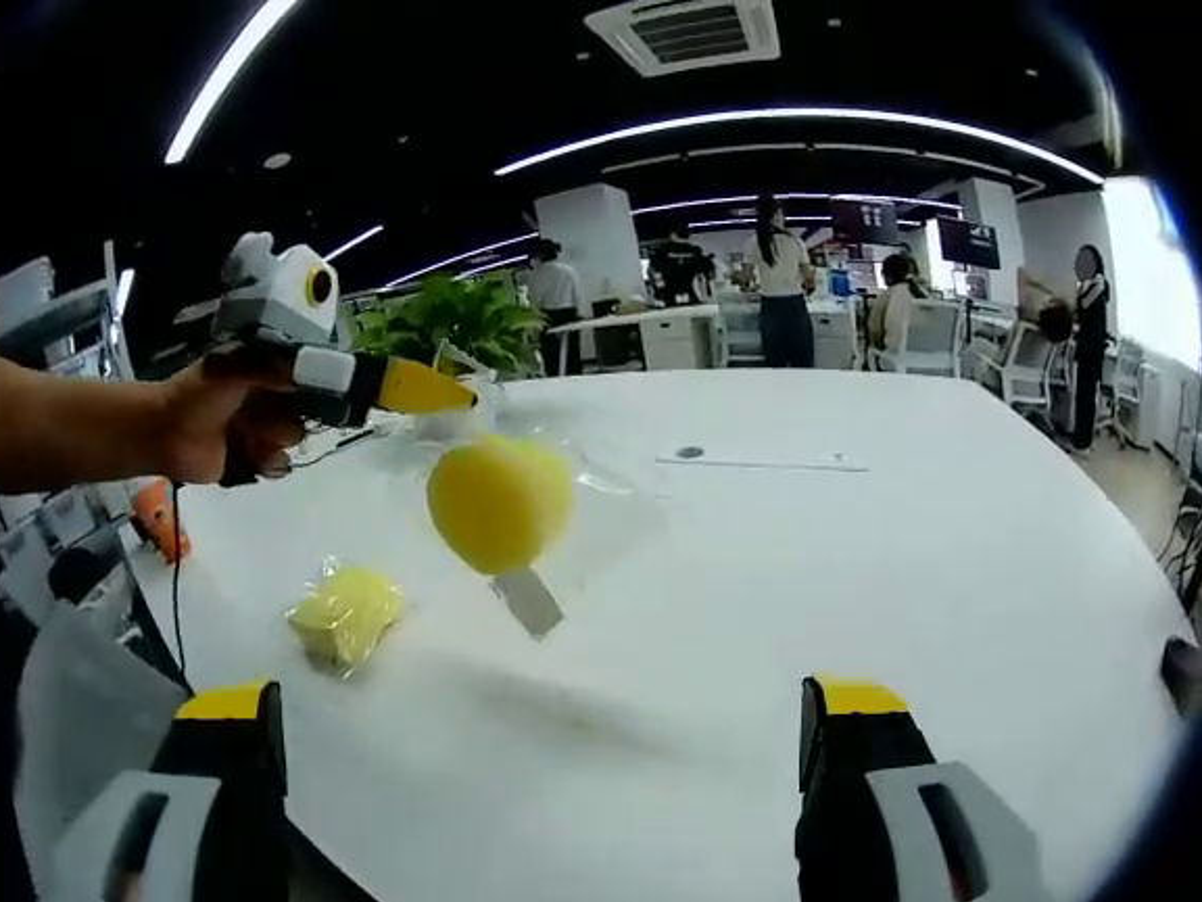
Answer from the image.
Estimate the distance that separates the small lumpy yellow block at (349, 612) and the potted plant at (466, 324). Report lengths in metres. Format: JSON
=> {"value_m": 0.574}
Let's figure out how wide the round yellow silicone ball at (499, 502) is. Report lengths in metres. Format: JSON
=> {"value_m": 0.074}
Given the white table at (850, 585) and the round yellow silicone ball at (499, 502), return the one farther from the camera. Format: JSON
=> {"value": "white table"}
